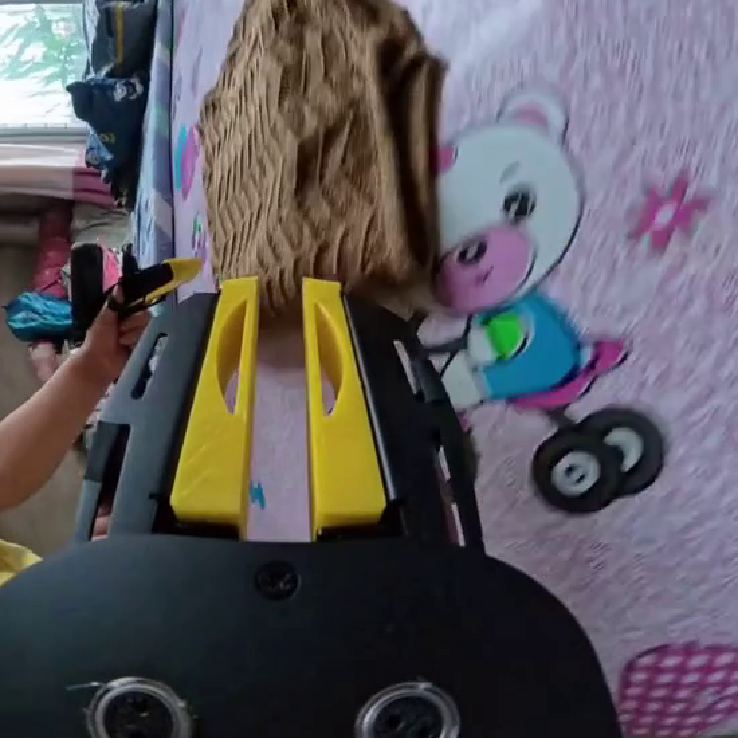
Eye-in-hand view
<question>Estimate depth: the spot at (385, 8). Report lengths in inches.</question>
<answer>5.9</answer>
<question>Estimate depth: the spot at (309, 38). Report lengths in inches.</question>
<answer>6.9</answer>
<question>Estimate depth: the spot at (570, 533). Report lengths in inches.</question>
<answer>5.5</answer>
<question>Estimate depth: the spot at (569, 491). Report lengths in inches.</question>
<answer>5.5</answer>
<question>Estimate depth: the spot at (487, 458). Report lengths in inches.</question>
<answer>6.8</answer>
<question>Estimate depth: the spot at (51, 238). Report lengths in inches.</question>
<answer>85.1</answer>
